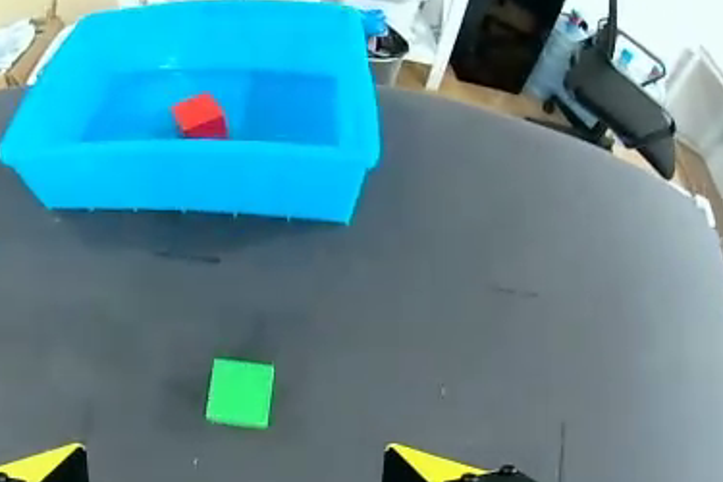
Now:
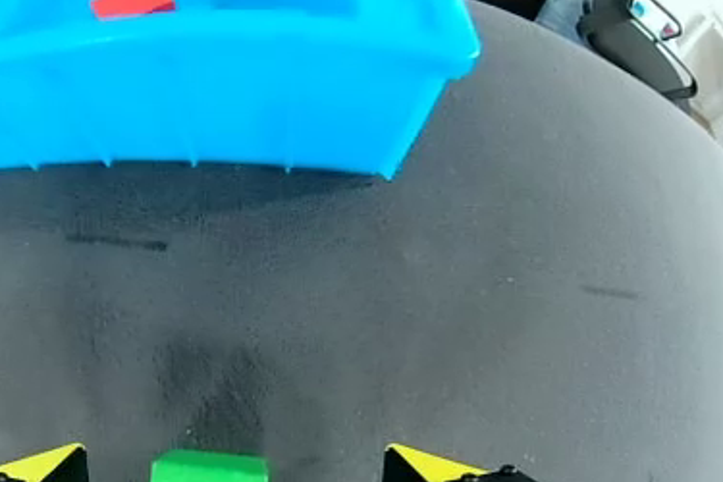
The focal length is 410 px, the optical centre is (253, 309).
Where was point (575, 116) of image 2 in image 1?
[490, 175]
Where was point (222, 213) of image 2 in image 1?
[250, 244]
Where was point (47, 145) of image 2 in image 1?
[147, 198]
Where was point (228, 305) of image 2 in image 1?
[253, 293]
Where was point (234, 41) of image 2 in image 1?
[261, 157]
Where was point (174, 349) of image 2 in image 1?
[222, 316]
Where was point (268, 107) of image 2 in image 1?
[277, 186]
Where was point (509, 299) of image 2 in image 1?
[421, 294]
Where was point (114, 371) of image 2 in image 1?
[186, 328]
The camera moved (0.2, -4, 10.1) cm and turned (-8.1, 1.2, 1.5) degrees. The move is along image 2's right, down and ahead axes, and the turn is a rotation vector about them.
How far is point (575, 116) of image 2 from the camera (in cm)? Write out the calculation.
In image 1: (490, 175)
Lens distortion: too large to triangulate
Estimated depth ≈ 14.4 cm
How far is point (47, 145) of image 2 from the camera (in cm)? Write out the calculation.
In image 1: (147, 198)
Lens distortion: too large to triangulate
Estimated depth ≈ 12.7 cm
